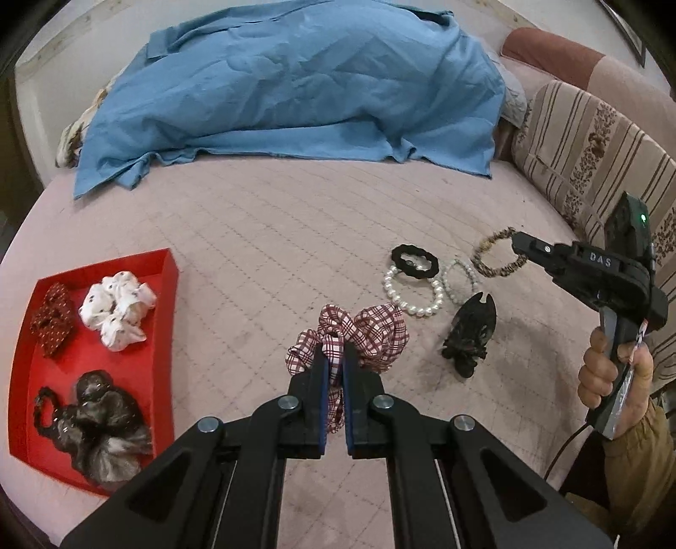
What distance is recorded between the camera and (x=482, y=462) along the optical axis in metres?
0.05

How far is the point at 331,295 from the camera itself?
0.26 metres

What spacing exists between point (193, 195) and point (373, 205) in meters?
0.28

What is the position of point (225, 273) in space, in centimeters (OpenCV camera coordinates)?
(-11.8, -1.1, 26.1)

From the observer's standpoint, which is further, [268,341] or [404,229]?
[404,229]

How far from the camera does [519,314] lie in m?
0.27

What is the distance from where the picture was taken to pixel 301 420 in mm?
74

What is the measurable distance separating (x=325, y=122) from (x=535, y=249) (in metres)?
0.43

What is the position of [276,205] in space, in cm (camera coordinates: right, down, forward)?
(-8.0, -10.6, 33.8)

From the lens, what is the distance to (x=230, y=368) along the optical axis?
0.658ft

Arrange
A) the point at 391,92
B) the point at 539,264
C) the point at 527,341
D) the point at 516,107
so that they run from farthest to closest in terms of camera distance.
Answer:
the point at 516,107
the point at 391,92
the point at 527,341
the point at 539,264

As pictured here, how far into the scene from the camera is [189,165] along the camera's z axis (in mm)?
400

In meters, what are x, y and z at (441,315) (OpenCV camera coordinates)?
(0.112, 0.034, 0.258)

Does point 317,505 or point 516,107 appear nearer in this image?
point 317,505

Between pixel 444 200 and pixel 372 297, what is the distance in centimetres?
24.7

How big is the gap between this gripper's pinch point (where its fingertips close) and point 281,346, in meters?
0.10

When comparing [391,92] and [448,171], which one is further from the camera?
[448,171]

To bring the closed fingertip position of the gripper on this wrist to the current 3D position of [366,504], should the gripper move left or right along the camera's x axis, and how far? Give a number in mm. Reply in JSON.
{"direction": "right", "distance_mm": 23}

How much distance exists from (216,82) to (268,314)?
0.45 metres

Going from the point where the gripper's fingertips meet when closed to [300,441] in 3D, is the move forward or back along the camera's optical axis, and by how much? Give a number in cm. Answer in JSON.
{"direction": "back", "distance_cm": 6.5}

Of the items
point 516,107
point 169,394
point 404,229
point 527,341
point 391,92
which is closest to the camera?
point 169,394

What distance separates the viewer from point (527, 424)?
0.18 metres

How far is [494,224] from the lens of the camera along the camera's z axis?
370 millimetres

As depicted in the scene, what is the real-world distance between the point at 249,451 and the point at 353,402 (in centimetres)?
3.7

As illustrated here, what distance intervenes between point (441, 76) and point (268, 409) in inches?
24.51

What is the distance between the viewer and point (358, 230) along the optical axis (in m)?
0.32

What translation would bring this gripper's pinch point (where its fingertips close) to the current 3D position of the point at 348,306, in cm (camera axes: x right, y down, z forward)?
(1.2, -1.2, 12.3)
